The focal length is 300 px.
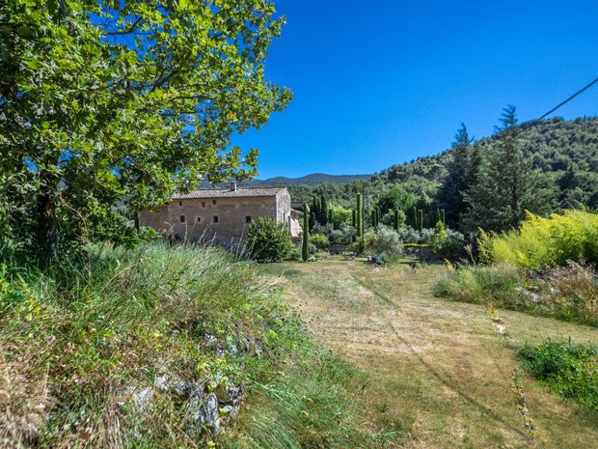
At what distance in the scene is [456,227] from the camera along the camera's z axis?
27031mm

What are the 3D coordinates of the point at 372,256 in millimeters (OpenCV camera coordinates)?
(4420, 1907, 17953)

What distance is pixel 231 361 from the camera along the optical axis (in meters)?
2.43

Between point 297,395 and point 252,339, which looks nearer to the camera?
point 297,395

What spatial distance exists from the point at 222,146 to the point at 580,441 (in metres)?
5.39

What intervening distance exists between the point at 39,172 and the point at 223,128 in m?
2.44

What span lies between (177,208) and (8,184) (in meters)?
25.4

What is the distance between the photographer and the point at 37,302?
1.97m

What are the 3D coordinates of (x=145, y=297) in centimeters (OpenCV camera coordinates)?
(-131, 63, 256)

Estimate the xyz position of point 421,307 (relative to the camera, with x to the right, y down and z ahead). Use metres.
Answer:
(3.01, 2.05, 7.40)

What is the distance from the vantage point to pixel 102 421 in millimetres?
1490

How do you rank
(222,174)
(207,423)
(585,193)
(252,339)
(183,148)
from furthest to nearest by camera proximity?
(585,193), (222,174), (183,148), (252,339), (207,423)

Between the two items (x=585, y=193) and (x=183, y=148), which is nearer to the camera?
(x=183, y=148)

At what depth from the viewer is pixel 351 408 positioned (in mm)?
2811

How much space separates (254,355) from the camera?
2.83 metres

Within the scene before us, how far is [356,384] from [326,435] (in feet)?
4.28

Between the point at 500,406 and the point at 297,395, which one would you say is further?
the point at 500,406

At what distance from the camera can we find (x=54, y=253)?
2949mm

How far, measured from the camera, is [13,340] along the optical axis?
1.65 m

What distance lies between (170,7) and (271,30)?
180 centimetres

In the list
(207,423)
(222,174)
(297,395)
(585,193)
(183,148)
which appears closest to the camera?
(207,423)

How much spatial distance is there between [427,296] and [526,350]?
14.4ft

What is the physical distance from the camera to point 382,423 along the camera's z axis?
2.78 metres
